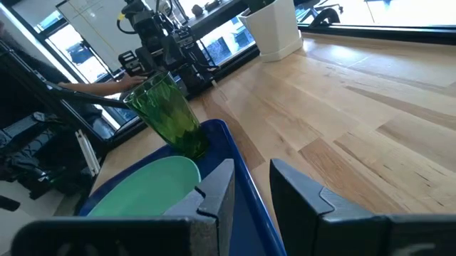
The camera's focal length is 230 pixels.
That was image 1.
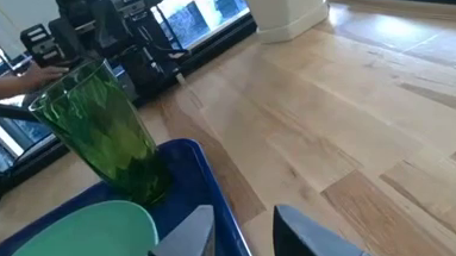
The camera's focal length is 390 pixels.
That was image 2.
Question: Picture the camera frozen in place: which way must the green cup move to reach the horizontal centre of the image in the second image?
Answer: right

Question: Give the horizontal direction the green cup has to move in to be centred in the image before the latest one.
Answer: right

